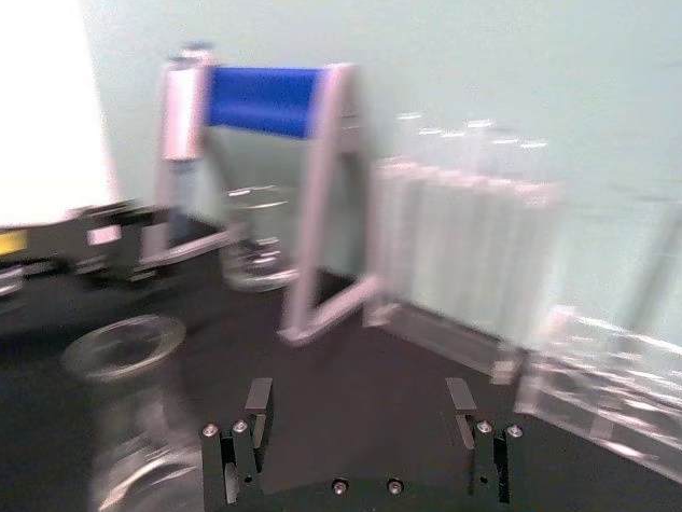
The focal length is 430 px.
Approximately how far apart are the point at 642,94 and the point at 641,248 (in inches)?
4.85

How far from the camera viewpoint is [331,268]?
612mm

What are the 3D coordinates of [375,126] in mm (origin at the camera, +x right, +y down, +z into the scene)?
(40, -149, 487)

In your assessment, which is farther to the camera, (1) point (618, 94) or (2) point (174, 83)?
(2) point (174, 83)

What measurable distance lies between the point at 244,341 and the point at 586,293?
1.122 feet

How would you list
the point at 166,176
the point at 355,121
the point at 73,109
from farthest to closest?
the point at 73,109, the point at 166,176, the point at 355,121

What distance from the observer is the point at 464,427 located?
5.61 inches

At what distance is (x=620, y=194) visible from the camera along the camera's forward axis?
13.81 inches

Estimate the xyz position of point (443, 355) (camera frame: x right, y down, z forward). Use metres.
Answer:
(0.105, 0.102, 0.436)

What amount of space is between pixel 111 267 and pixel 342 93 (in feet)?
0.842

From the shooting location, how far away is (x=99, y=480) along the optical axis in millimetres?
296

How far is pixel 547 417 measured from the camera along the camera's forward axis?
0.359 meters

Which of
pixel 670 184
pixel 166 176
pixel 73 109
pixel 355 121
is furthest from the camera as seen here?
pixel 73 109

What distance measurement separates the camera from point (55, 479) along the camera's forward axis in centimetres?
29.6

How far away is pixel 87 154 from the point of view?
100.6cm

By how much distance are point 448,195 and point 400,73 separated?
0.138m

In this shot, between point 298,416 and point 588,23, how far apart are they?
0.391 metres

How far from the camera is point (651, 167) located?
0.331 m

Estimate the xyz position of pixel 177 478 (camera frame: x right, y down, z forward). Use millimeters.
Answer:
(-117, 158, 299)

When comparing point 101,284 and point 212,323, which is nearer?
point 101,284

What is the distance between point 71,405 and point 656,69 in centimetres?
53.6

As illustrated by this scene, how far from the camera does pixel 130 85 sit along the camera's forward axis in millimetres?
821

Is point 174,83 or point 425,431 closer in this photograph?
point 425,431
